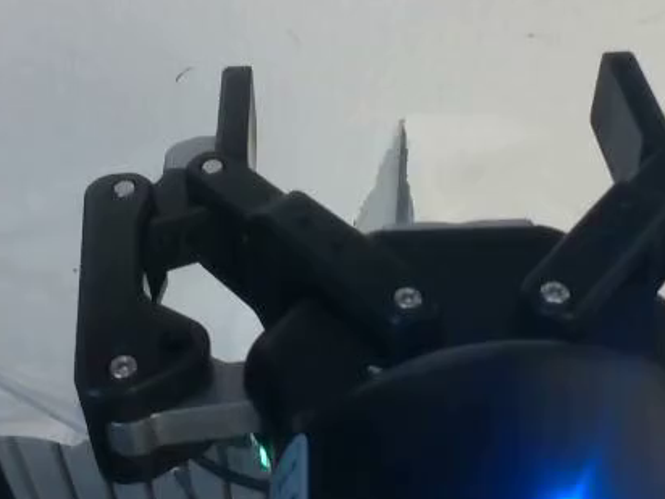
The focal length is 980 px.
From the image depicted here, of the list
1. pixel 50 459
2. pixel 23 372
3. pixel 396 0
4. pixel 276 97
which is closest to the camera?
pixel 396 0

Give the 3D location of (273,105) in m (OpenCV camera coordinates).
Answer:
(-0.040, -0.098, 0.666)

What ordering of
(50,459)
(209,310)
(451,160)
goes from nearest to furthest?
(451,160), (209,310), (50,459)

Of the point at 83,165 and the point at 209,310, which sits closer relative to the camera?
the point at 83,165

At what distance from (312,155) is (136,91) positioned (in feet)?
0.434

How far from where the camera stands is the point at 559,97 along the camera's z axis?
2.198 feet

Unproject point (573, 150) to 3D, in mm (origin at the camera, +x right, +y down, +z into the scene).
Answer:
(171, -70, 705)

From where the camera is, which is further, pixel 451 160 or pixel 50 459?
pixel 50 459

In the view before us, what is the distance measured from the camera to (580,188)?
0.731 m

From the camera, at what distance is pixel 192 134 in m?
0.686

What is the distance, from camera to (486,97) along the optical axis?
667 millimetres

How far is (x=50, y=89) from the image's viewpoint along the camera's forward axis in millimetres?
654

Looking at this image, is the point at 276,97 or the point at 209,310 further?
the point at 209,310

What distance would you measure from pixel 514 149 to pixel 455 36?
0.108 meters

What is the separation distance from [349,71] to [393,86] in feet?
0.105

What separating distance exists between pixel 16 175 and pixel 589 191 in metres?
0.421

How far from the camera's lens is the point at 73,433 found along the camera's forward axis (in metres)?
0.947

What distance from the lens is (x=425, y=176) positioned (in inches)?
28.01

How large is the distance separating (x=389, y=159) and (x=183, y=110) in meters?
0.151

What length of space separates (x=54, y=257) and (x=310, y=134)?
24.0 cm

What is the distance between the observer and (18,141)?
686mm

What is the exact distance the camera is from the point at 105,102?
2.174 ft

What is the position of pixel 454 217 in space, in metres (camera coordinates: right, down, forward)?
(0.092, -0.025, 0.745)
